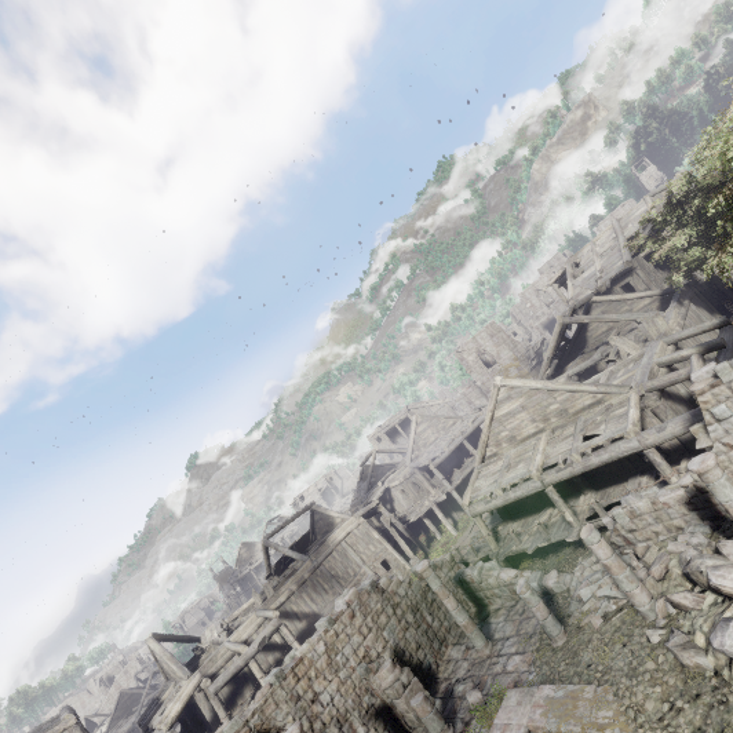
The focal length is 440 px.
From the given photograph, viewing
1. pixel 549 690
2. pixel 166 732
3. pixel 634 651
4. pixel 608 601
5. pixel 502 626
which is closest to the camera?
pixel 634 651

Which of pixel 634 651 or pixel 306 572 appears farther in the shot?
pixel 306 572

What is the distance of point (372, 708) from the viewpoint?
595 inches

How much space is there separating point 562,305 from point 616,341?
5021 cm

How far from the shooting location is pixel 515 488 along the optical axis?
1874cm

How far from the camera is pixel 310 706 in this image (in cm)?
1420

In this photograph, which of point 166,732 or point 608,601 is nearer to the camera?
point 608,601

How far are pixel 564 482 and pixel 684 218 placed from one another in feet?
50.6

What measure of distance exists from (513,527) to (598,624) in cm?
849

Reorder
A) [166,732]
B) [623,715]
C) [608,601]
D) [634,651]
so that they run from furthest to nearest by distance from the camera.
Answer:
1. [166,732]
2. [608,601]
3. [634,651]
4. [623,715]

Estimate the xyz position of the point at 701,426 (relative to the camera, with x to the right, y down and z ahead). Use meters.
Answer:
(9.35, 1.71, 12.06)

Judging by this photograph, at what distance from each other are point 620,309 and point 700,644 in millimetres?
23209

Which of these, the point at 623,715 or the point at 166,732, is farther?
the point at 166,732

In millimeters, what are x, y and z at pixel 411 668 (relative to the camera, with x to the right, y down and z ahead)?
(1757, 11856, 16594)

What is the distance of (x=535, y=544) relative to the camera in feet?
60.2

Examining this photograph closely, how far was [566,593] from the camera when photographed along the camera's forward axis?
51.4ft

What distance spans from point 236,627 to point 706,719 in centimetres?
2593

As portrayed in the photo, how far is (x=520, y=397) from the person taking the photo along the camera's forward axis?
19621 mm

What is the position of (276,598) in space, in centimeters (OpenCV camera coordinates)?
(-561, 1458, 2689)

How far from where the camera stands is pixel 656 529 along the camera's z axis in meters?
13.2

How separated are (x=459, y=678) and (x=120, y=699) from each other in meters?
68.9

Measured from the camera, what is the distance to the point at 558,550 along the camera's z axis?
63.8ft

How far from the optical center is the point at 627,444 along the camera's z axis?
15136mm
